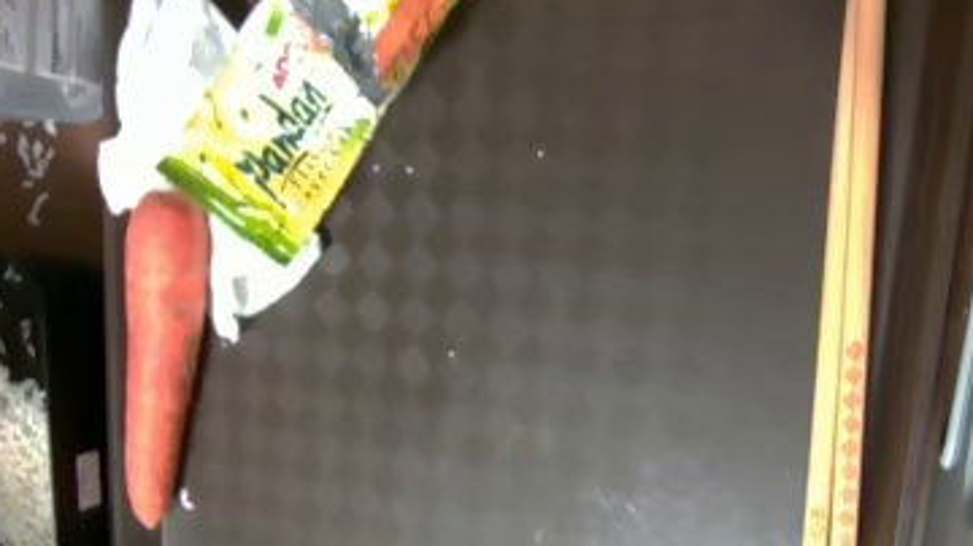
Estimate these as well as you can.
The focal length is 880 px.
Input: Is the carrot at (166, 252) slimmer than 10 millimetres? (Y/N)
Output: N
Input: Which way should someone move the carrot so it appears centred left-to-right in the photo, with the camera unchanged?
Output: right
